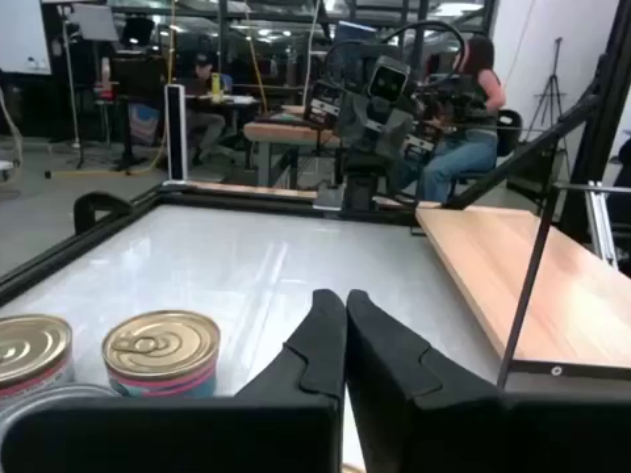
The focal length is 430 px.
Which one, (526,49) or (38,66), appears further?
(38,66)

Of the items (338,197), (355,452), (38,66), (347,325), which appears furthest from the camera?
(38,66)

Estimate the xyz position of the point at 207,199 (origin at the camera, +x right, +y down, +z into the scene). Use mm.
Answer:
(-160, -55, 622)

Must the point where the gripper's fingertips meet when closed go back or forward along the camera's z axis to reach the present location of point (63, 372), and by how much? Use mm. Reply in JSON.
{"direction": "forward", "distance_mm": 140}

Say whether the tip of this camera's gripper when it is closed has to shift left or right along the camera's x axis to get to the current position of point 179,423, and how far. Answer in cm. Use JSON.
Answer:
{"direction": "left", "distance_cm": 1.8}

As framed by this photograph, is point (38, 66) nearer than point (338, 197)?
No

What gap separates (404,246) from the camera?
0.529 metres

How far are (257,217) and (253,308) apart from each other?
0.223m

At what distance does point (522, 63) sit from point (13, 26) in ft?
11.737

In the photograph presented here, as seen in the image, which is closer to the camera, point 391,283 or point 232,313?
point 232,313

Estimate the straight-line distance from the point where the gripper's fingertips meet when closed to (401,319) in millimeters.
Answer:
288

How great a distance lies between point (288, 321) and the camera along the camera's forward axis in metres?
0.368

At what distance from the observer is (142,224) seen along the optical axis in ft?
1.745

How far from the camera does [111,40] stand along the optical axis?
2.759 meters

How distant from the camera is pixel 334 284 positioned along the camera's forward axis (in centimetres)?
43.1

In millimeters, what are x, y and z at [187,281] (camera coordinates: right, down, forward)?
(-126, 44, 412)

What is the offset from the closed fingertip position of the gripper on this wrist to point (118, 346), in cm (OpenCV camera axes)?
(-13.0, 4.9, 15.2)

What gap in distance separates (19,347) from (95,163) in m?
3.612

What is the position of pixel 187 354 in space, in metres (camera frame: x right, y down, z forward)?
(-0.079, 0.072, 0.257)

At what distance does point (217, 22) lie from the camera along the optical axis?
102.90 inches

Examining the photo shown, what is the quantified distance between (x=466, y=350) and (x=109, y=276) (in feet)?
1.101

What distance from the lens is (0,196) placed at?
2.735 meters

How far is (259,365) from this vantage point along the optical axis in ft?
1.027

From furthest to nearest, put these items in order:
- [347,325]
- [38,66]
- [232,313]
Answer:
1. [38,66]
2. [232,313]
3. [347,325]

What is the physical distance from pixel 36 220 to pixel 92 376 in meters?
2.603

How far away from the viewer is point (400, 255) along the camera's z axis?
0.505m

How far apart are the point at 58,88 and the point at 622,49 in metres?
3.716
